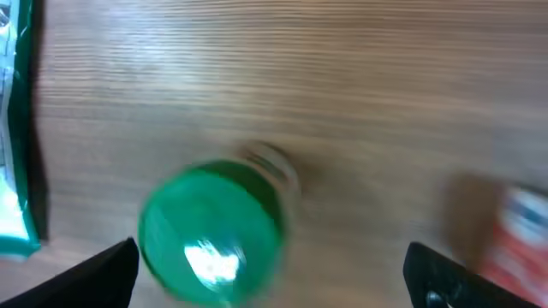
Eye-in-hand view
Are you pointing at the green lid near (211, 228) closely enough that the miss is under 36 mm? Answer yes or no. Yes
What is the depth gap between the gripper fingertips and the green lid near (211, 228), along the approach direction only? 19 mm
